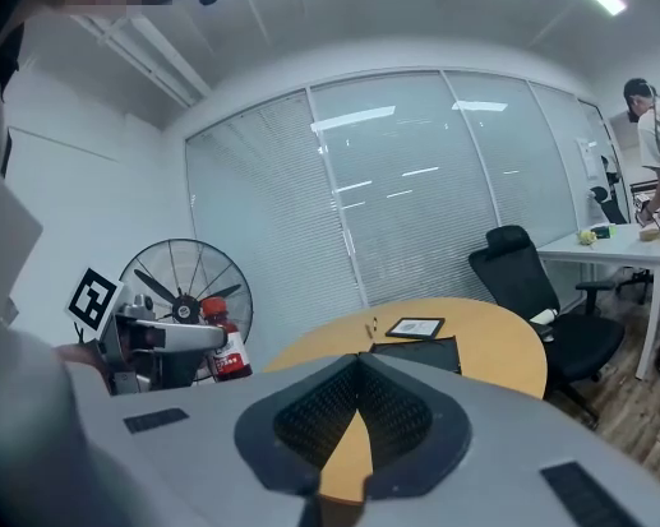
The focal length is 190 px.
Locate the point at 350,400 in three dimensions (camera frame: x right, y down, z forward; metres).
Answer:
(0.010, 0.078, 0.098)

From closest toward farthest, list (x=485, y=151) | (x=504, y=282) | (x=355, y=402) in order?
1. (x=355, y=402)
2. (x=504, y=282)
3. (x=485, y=151)

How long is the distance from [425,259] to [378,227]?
1.230ft

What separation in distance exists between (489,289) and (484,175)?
0.829 m

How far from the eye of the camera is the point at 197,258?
984 mm

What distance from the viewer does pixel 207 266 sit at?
102.0cm

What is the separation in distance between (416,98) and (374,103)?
328mm

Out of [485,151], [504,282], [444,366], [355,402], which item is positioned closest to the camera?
[355,402]

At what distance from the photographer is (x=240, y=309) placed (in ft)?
3.664

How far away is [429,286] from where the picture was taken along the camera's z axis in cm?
116.2

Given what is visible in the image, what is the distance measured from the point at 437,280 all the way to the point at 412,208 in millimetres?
502

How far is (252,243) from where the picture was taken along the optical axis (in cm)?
126.7

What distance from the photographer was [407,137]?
109.6 centimetres

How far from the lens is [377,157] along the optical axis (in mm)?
1135

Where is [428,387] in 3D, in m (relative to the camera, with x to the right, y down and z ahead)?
(0.038, 0.050, 0.063)

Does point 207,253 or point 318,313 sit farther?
point 318,313

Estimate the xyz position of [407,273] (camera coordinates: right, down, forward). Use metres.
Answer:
(0.498, 0.068, 1.174)

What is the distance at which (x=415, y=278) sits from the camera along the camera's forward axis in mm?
1170

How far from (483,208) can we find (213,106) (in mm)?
2241

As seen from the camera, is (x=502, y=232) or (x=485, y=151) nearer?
(x=502, y=232)

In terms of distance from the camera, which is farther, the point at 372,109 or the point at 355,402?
the point at 372,109

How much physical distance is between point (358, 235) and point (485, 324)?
0.853 m

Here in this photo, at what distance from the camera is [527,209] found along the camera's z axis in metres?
1.009
